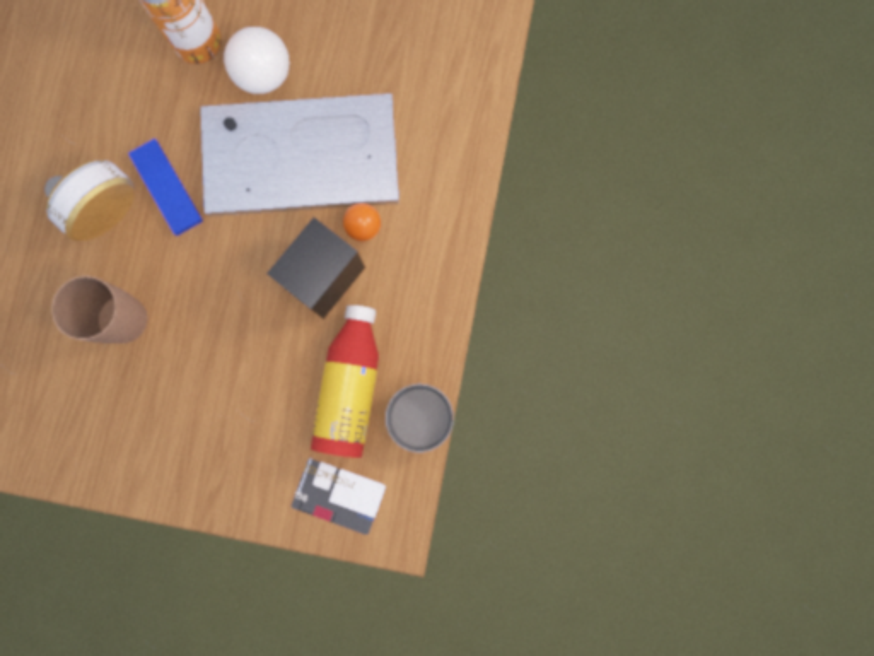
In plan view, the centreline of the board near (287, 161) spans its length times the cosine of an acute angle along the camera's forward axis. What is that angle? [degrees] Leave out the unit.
86
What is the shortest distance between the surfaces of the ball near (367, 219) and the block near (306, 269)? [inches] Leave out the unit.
0.5
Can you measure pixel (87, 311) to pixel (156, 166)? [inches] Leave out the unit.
6.7
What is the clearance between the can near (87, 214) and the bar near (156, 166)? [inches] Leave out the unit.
0.6
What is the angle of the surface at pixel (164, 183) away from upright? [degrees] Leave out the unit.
90
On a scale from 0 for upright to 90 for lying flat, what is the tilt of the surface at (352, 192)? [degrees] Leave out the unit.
89
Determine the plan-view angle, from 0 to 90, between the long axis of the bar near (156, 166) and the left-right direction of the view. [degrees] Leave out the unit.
59
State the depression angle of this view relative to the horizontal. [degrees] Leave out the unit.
84
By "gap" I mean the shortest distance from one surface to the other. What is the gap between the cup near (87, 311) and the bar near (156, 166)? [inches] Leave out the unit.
3.1
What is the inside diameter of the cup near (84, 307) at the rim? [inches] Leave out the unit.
2.3
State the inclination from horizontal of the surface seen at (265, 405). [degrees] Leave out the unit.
0
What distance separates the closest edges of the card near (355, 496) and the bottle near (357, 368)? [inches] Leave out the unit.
0.6
